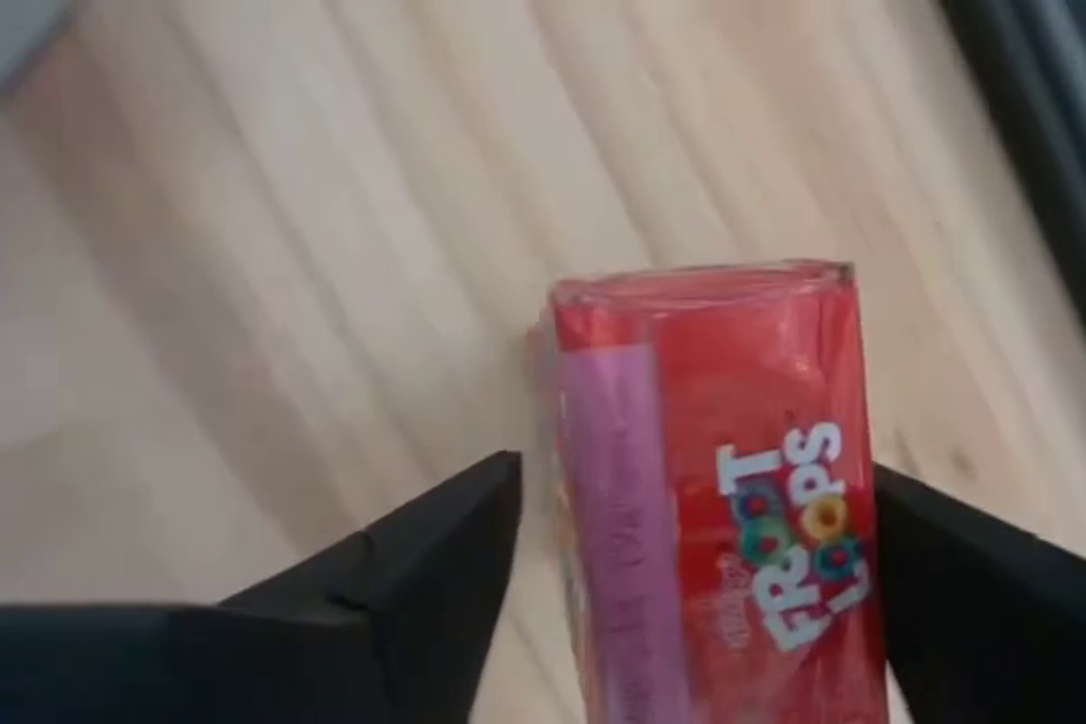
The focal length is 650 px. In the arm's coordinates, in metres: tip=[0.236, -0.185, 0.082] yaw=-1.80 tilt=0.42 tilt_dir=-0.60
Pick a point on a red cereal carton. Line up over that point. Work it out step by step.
Red cereal carton: pixel (727, 501)
Going straight down, the gripper lands at: (694, 477)
Offset right in the image ~ -0.001 m
Offset up in the image ~ 0.000 m
Image right, in the arm's axes = (cos(yaw), sin(yaw)) = (cos(-1.80), sin(-1.80)) = (-0.227, -0.974)
Image up, in the arm's axes = (-sin(yaw), cos(yaw)) = (0.974, -0.227)
Move = offset right * image right + offset up * image up = -0.001 * (-0.227, -0.974) + 0.000 * (0.974, -0.227) = (0.000, 0.001) m
Goal = tip + move = (0.236, -0.185) + (0.000, 0.001) = (0.236, -0.184) m
Distance to move = sqrt(0.000**2 + 0.001**2) = 0.001 m
Lined up to begin with (within 0.02 m)? 0.001 < 0.02, so yes
